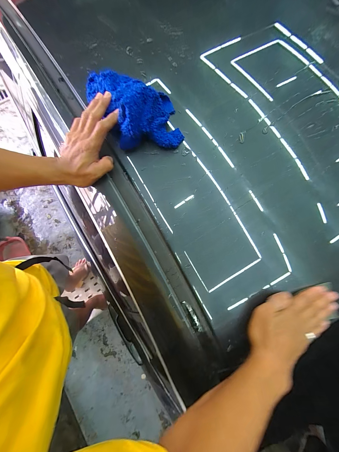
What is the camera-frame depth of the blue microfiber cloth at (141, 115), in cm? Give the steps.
Edges: (108, 70), (163, 148)
Physical span across the line of sight ~ 18.5 cm
Apparent span = sqrt((163 - 108)**2 + (148 - 70)**2) = 95 px
Focal length ~ 180 px
Distance = focal length * physical span / apparent span = 180 * 18.5 / 95 = 35.1 cm
